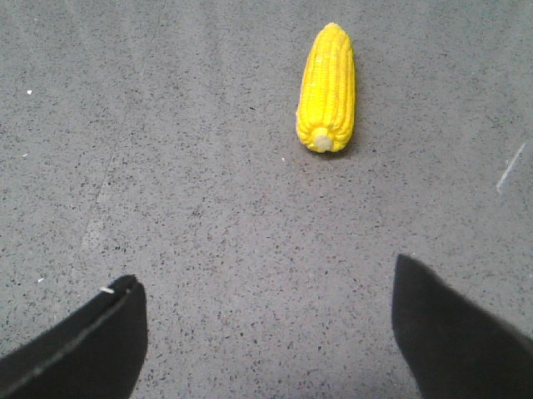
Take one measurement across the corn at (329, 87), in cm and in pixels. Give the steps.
Real size ≈ 4.8 cm
Endpoints: (301, 85), (355, 89)
Size in the image = √((355 − 301)² + (89 − 85)²) = 54 px
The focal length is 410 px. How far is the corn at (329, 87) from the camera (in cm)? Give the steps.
Depth = focal length × real size / size in the image = 410 × 4.8 / 54 = 36.4 cm
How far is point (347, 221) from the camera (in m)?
0.33
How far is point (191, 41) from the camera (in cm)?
48.2
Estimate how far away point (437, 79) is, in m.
0.44
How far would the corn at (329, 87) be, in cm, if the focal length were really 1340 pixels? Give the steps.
Depth = focal length × real size / size in the image = 1340 × 4.8 / 54 = 119.1 cm
